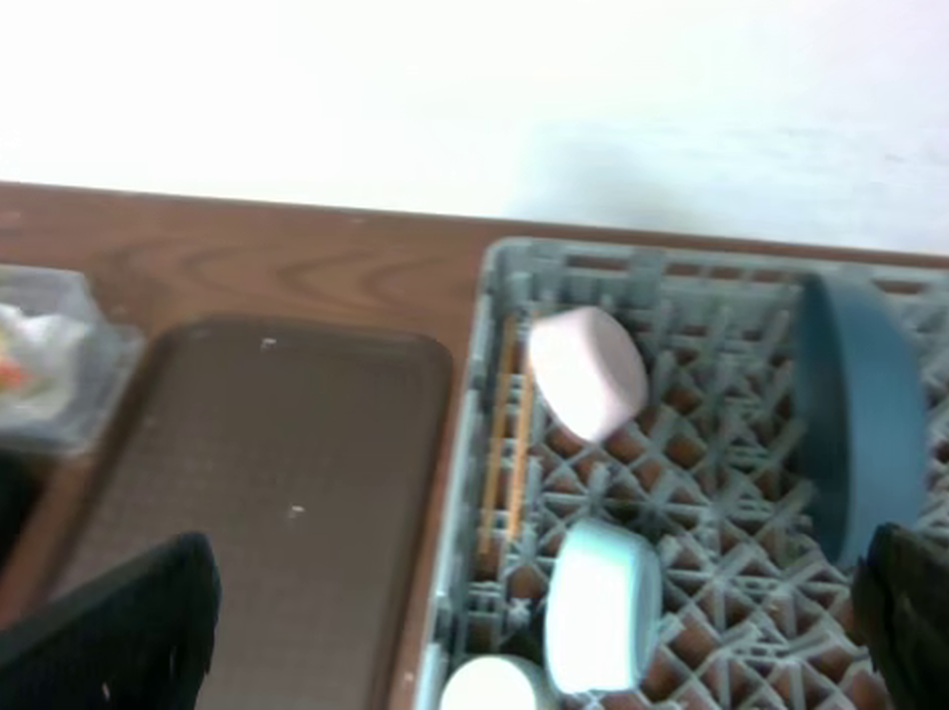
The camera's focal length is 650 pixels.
> Gripper needs to go left or right to reach the cup seen at (605, 579)?
Right
> What's the depth of the cup seen at (605, 579) in this frame? Use inches. No need to be exact. Write numbers in words.
Sixteen inches
